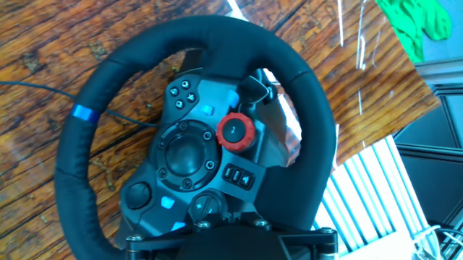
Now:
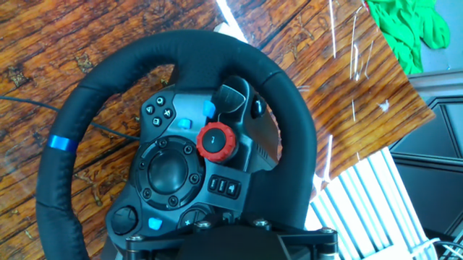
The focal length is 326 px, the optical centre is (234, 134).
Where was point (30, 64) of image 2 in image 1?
[44, 51]
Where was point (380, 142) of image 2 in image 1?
[385, 130]
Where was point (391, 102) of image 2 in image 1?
[396, 91]
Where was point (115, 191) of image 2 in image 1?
[127, 176]
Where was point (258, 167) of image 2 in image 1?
[270, 152]
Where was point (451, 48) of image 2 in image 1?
[453, 40]
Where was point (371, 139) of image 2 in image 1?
[377, 126]
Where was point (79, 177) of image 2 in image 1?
[93, 162]
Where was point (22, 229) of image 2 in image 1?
[37, 213]
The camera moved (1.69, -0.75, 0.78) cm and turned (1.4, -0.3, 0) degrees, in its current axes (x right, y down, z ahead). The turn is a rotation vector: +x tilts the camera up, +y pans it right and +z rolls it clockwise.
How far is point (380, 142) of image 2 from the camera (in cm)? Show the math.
Match in image 1: (385, 130)
Lens distortion: small
With the camera's turn undone = (385, 130) rotated by (-1.4, 0.3, 0) degrees = (387, 138)
Parallax in x = 387 − 380 = 7 px, too small to triangulate
Estimated depth ≈ 58.1 cm
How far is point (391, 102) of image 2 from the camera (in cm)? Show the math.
Match in image 1: (396, 91)
Lens distortion: small
With the camera's turn undone = (396, 91) rotated by (-1.4, 0.3, 0) degrees = (398, 99)
Parallax in x = 398 − 391 = 7 px, too small to triangulate
Estimated depth ≈ 54.7 cm
